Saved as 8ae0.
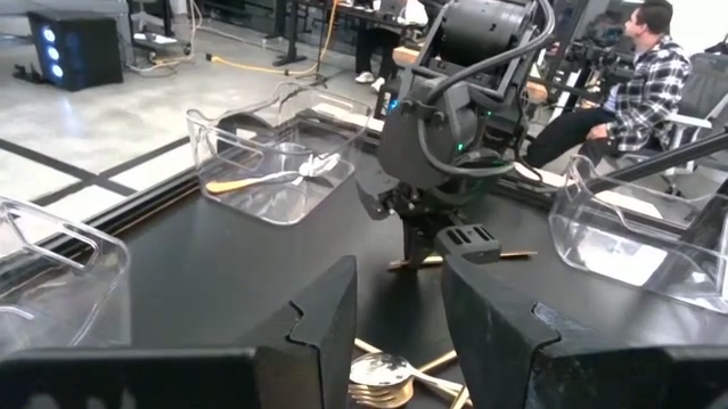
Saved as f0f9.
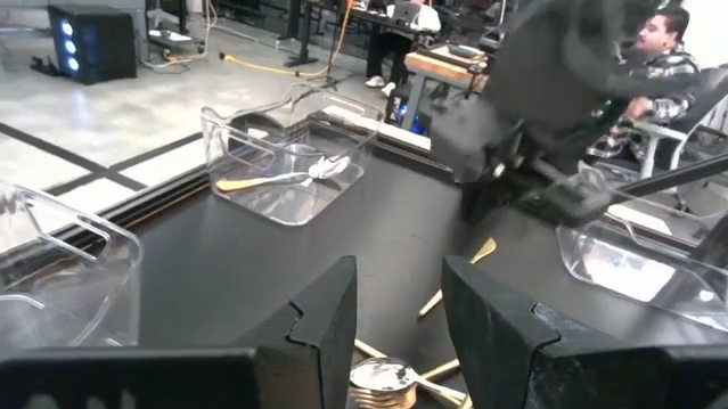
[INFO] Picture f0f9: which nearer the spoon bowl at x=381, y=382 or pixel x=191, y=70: The spoon bowl at x=381, y=382.
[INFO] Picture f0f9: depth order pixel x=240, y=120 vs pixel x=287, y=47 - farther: Pixel x=287, y=47.
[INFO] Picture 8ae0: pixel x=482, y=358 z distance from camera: 7.8 centimetres.
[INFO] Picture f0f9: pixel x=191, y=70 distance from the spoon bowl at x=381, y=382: 399.5 centimetres.
